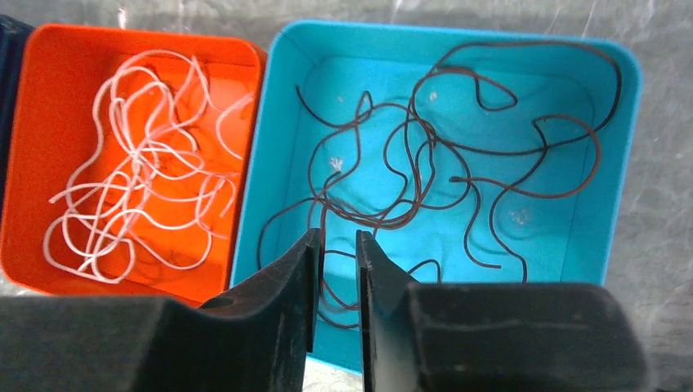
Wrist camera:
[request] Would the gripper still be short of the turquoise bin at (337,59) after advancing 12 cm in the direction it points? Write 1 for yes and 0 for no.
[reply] 1
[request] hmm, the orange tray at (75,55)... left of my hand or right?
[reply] Left.
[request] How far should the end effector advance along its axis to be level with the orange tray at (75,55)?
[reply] 0.168 m.
